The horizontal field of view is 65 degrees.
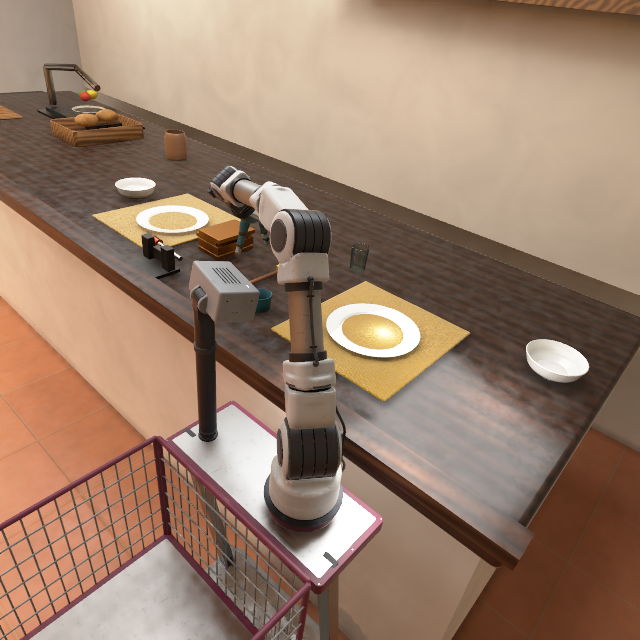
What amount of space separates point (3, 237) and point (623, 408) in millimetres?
3382

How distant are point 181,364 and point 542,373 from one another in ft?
3.935

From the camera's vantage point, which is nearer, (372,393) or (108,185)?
(372,393)

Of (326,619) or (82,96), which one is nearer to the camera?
(326,619)

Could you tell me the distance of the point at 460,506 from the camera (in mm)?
1057

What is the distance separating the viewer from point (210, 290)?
1001mm

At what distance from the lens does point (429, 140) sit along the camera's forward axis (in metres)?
2.309

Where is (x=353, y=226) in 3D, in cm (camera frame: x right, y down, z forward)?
(15.6, -43.5, 232.7)

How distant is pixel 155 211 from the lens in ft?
7.222

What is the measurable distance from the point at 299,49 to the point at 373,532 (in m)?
2.430

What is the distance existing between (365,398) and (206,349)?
47.1 cm

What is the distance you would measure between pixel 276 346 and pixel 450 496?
2.163ft

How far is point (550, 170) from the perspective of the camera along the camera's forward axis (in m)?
2.007

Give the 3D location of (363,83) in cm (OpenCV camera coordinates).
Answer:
(21.1, -115.0, 243.3)

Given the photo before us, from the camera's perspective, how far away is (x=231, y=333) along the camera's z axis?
1494mm

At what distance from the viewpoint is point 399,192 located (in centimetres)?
251.6

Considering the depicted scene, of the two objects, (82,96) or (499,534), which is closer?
(499,534)

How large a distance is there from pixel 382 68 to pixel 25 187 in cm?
175.5

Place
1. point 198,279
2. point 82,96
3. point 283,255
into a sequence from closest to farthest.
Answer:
point 283,255
point 198,279
point 82,96

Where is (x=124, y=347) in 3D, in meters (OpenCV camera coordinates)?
(-0.824, 0.116, 2.109)

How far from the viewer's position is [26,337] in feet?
9.406

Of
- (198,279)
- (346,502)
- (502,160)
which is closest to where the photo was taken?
(198,279)

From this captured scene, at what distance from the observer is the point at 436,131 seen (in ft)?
7.449
